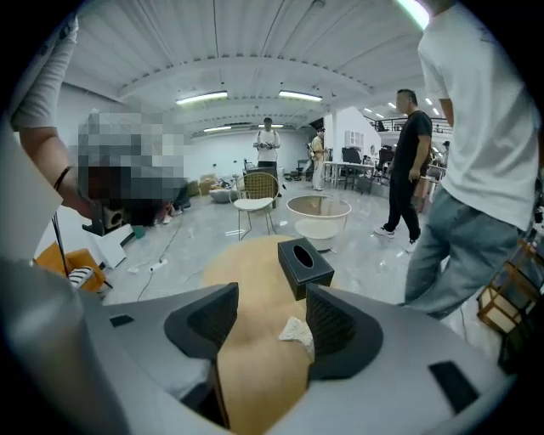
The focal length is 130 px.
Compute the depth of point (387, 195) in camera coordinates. 2.58 metres.
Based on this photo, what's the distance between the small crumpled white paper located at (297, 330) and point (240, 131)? 6.45 metres.
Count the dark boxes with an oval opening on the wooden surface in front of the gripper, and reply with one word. One
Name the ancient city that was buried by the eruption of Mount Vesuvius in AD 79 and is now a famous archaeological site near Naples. The city was Pompeii.
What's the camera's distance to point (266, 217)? 2.08 metres.
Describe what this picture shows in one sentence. A wide-angle view from a gripper shows a wooden surface with a dark box and a crumpled white item on it, in a large bright room where several people are standing.
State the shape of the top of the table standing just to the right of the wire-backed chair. The top of that table is round.
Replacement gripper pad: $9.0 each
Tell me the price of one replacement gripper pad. One replacement gripper pad costs $9.0.
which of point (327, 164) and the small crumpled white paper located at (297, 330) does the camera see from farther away Point (327, 164).
